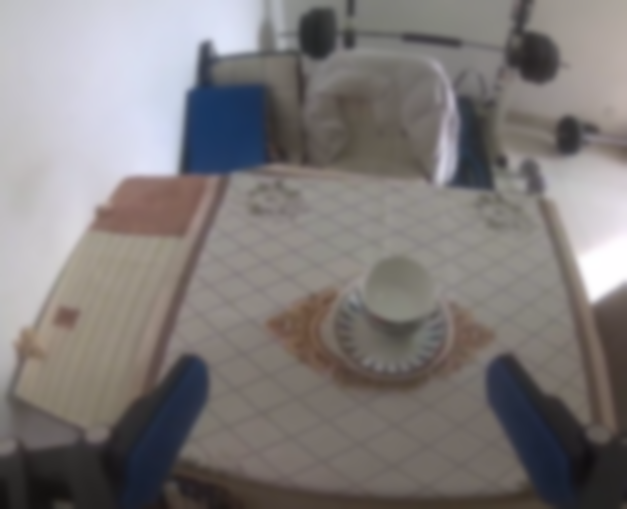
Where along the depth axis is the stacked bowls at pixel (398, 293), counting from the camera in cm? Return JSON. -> {"result_cm": 51.0}
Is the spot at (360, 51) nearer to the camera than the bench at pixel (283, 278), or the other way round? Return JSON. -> {"result": "bench at pixel (283, 278)"}
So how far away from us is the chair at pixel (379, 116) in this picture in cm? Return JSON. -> {"result_cm": 120.8}
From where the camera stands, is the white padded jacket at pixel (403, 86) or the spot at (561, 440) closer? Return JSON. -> {"result": "spot at (561, 440)"}
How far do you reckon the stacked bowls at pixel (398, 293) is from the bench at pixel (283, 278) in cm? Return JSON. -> {"result_cm": 24.6}
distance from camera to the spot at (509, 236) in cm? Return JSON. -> {"result_cm": 69.8}
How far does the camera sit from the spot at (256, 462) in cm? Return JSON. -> {"result_cm": 47.5}
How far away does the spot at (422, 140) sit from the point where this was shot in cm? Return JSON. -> {"result_cm": 118.4}
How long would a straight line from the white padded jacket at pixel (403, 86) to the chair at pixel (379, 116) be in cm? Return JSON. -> {"result_cm": 14.1}
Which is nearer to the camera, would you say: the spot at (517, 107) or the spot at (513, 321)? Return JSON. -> {"result": "spot at (513, 321)"}
